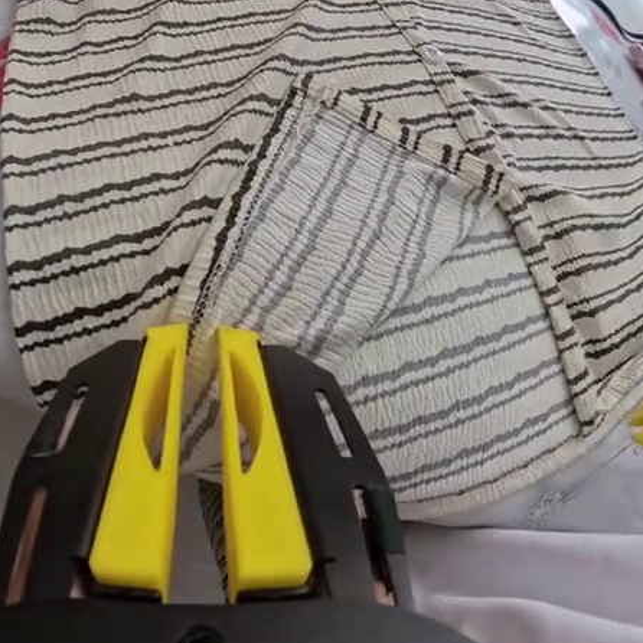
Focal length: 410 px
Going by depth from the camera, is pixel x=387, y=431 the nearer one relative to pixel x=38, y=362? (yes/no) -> No.
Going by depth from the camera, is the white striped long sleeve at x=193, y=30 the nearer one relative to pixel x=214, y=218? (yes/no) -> No.
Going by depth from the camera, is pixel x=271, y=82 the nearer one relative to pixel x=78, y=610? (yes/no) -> No.
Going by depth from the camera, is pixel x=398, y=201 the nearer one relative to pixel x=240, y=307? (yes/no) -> No.
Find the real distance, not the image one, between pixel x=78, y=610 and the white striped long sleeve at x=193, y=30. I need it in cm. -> 28.7
